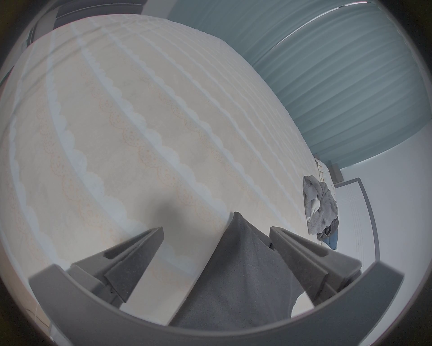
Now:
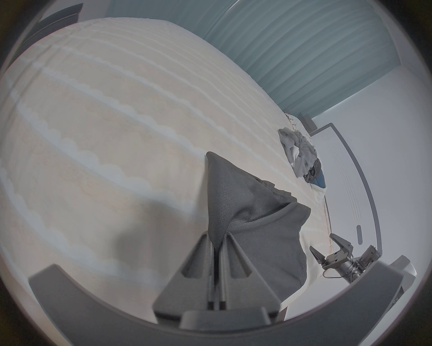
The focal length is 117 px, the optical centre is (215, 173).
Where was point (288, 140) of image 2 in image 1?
[311, 190]
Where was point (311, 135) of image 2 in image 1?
[336, 187]
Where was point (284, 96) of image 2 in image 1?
[318, 140]
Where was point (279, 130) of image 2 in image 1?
[304, 177]
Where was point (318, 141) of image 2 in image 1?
[341, 195]
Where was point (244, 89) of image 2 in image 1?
[279, 125]
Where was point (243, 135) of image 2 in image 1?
[262, 177]
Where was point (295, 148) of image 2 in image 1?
[316, 201]
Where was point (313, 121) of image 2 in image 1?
[341, 172]
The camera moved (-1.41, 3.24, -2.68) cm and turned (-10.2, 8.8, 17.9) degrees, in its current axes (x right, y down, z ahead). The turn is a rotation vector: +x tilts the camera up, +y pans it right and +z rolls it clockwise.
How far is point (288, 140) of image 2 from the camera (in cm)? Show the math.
In image 1: (311, 190)
Lens distortion: too large to triangulate
Estimated depth ~ 44.9 cm
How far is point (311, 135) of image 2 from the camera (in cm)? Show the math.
In image 1: (336, 187)
Lens distortion: too large to triangulate
Estimated depth ~ 117.4 cm
